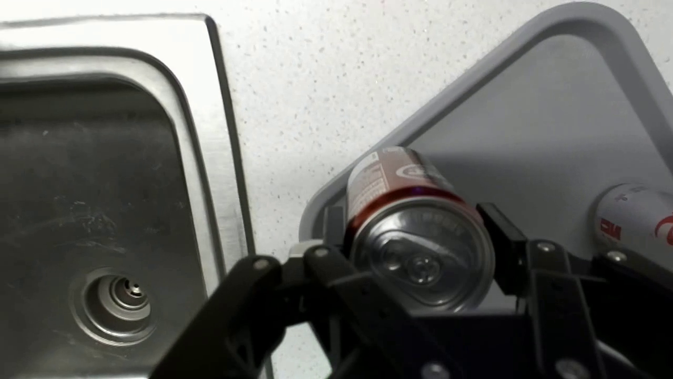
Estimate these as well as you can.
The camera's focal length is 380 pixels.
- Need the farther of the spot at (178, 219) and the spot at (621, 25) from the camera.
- The spot at (178, 219).
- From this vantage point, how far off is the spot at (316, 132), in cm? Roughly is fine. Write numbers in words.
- Thirty-one centimetres.
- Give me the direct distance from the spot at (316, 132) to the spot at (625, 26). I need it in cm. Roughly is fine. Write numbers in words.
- Twenty-four centimetres.
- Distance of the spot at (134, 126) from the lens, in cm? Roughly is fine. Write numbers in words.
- Forty-three centimetres.
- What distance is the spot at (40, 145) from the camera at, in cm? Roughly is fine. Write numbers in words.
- Forty-four centimetres.
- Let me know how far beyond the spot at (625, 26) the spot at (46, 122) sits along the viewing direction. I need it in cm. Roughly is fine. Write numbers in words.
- Sixteen centimetres.
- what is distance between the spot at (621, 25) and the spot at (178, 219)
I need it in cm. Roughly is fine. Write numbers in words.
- Forty-seven centimetres.
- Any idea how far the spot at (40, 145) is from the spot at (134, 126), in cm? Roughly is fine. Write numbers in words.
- Eleven centimetres.
